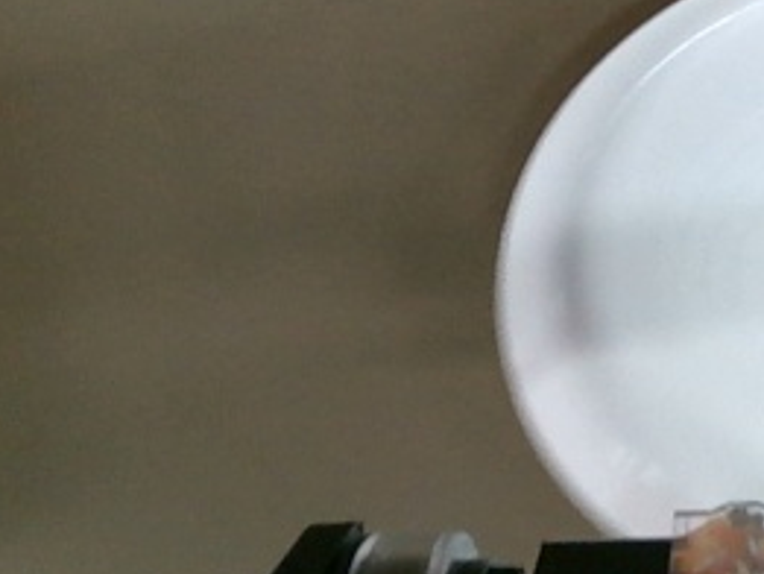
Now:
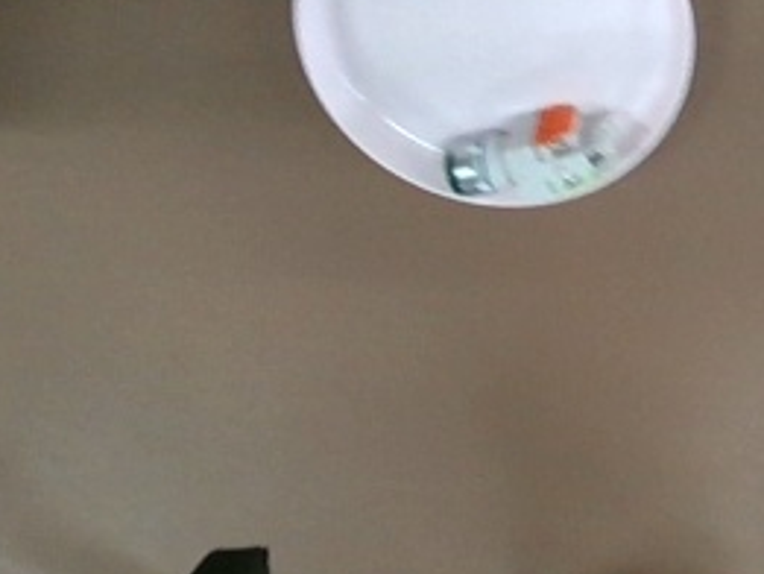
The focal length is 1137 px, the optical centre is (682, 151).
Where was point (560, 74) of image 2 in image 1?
out of view
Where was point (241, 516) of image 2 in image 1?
out of view
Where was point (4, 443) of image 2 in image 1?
out of view
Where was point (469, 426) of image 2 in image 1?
out of view
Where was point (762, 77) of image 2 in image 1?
out of view
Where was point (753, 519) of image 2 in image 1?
out of view
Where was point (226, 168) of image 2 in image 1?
out of view
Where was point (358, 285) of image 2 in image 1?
out of view
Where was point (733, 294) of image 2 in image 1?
out of view
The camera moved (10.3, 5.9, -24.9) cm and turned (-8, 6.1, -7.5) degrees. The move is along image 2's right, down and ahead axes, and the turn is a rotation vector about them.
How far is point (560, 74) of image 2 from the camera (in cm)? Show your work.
Same point in image 1: out of view, so can't triangulate
Depth by eye ≈ 55.1 cm
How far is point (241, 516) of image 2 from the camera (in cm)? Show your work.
Same point in image 1: out of view, so can't triangulate
Depth by eye ≈ 71.9 cm
